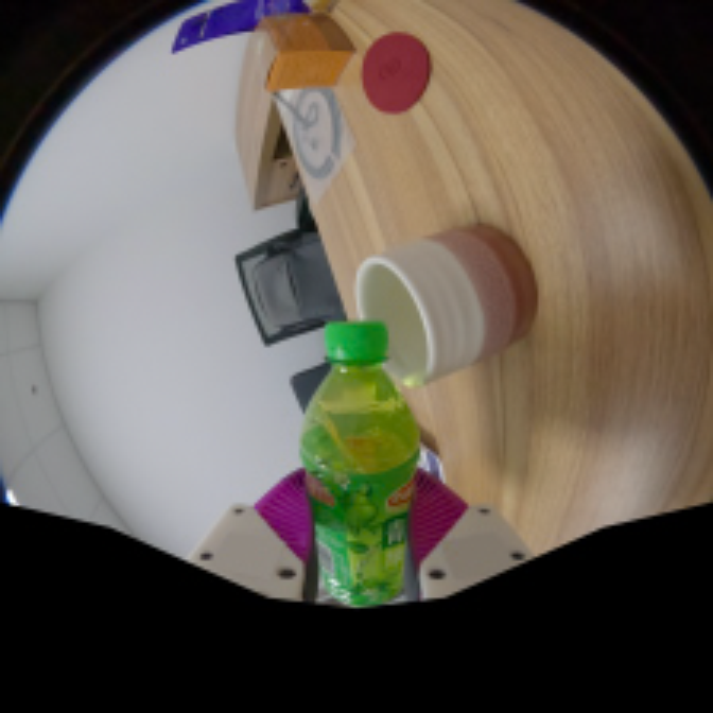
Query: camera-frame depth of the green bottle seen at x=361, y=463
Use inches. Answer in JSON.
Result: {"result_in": 3.7}
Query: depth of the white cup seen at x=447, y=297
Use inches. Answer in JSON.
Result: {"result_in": 4.4}
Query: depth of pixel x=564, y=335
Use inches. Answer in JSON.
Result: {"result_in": 4.8}
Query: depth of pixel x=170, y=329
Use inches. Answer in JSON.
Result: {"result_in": 50.1}
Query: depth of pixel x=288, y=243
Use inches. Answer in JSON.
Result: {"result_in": 37.7}
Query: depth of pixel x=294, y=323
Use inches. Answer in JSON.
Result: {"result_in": 39.7}
